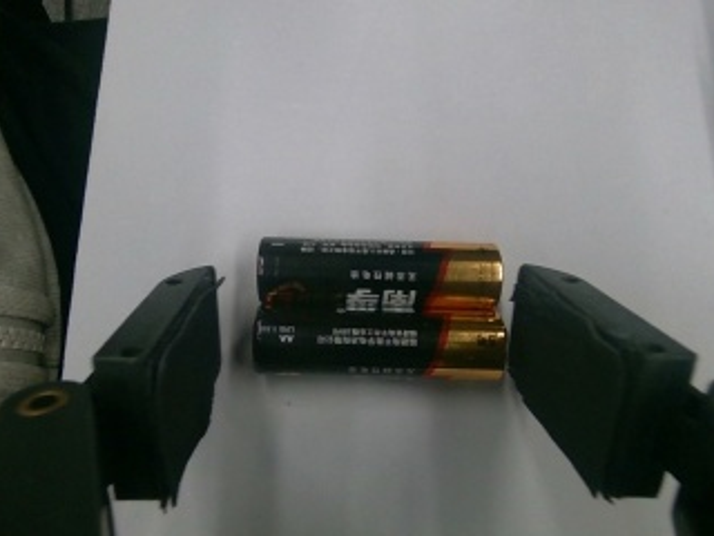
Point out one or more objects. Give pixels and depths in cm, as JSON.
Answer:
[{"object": "white tabletop", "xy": [387, 115], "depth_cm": 11.9}]

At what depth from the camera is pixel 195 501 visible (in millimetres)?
98

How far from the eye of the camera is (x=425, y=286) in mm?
97

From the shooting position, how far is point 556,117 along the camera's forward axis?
4.78 inches

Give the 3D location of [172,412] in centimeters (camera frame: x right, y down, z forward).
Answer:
(-2.5, 2.0, 6.5)

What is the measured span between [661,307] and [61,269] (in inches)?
7.51

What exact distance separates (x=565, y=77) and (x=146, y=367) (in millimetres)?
118

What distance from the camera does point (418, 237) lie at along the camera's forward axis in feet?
0.370

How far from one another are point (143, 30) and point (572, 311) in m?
0.119

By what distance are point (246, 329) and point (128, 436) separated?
0.047 m

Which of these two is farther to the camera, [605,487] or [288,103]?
[288,103]

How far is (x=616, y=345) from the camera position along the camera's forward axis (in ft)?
0.217

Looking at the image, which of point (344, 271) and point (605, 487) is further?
point (344, 271)

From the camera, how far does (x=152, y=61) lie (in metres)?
0.119

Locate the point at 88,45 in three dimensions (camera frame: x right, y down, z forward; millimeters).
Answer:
(-123, -102, 212)

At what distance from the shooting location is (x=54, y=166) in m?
0.188

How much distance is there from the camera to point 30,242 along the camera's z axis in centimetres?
15.2

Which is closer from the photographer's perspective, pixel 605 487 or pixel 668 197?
pixel 605 487
